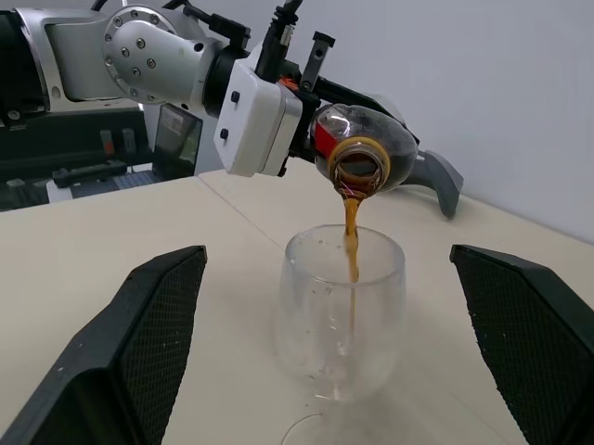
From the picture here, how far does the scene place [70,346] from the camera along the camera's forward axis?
0.060m

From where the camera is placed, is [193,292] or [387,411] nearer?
[193,292]

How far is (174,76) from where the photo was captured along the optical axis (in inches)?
8.96

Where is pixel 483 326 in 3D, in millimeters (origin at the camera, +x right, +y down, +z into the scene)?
(45, 25, 87)

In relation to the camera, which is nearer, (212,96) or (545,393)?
(545,393)

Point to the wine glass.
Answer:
(342, 311)

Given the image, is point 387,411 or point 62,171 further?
point 62,171

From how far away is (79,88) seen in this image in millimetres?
233

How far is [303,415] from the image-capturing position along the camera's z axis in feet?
1.005

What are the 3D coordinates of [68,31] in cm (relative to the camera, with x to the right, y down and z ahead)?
(-13.4, -11.4, 21.6)

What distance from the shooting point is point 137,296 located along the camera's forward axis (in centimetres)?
6.9

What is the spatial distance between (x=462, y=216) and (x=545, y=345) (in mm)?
610

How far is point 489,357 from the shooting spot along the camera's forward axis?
0.278 ft

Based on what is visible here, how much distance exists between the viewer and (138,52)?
0.727 ft

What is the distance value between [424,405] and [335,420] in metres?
0.080

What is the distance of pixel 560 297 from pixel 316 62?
0.171m

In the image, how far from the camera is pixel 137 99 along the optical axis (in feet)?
0.798

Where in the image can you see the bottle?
[364, 147]
